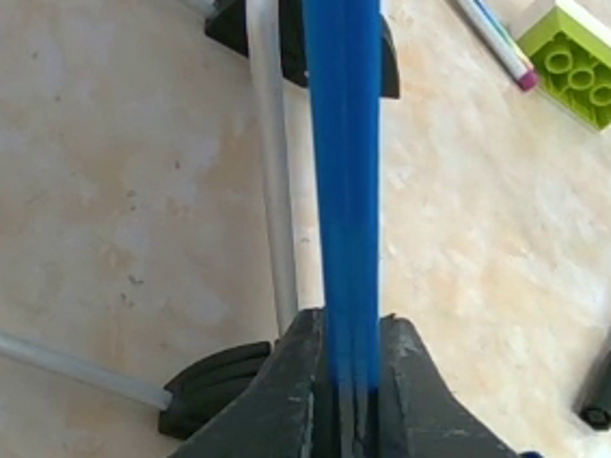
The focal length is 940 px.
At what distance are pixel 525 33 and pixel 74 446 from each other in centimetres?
33.3

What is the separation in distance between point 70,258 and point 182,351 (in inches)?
1.47

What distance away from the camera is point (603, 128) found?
48.0 cm

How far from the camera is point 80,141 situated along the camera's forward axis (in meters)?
0.263

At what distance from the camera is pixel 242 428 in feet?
0.302

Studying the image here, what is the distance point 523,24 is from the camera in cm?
47.5

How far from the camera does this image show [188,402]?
0.724ft

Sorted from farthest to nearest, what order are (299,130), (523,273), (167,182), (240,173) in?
(523,273)
(299,130)
(240,173)
(167,182)

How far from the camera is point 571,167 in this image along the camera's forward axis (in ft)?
1.441

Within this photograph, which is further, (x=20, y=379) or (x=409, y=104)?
(x=409, y=104)

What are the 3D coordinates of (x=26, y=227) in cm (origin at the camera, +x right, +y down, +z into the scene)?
(-6.9, 0.0, 23.6)

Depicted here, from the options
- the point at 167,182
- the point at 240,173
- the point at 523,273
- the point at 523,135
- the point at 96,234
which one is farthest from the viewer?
the point at 523,135

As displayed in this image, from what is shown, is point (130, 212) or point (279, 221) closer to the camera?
point (130, 212)

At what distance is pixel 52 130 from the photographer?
0.847ft

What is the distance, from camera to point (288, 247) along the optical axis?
0.933 ft

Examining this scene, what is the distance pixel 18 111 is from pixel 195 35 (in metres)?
0.082

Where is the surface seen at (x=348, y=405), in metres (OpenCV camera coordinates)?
(0.005, 0.021, 0.110)

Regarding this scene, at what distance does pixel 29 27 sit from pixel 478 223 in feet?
0.599

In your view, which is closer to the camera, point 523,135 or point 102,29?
point 102,29

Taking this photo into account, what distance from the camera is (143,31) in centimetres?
30.3

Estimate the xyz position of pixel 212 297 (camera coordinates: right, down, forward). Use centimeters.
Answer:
(-2.5, 1.9, 26.2)
